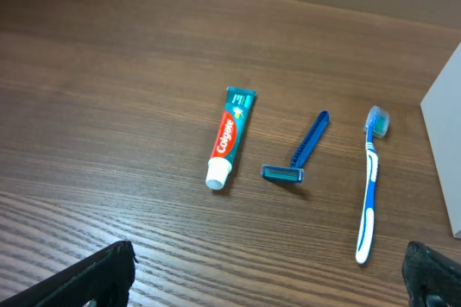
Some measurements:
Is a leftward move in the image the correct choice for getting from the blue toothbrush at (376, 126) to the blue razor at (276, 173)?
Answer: yes
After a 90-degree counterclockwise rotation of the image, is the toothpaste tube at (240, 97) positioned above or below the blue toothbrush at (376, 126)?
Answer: below
